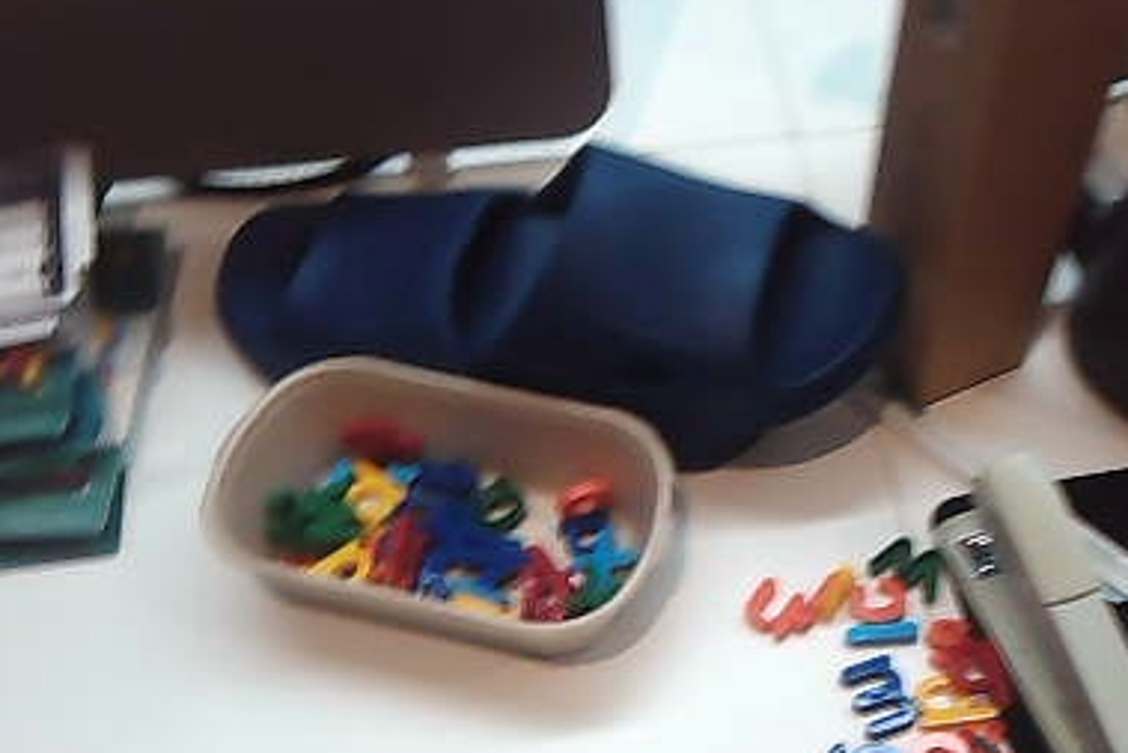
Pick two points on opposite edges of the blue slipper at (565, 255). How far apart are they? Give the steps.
Real size ≈ 10.4 cm
Edge pixels: (537, 388), (590, 146)
Size in the image = √((590 - 537)² + (388 - 146)²) = 248 px
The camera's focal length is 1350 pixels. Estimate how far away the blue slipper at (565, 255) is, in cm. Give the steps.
Depth = focal length × real size / size in the image = 1350 × 10.4 / 248 = 56.6 cm
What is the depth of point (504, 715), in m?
0.559
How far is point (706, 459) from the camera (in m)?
0.625
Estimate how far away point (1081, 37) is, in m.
0.501
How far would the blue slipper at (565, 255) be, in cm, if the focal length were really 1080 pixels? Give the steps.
Depth = focal length × real size / size in the image = 1080 × 10.4 / 248 = 45.3 cm
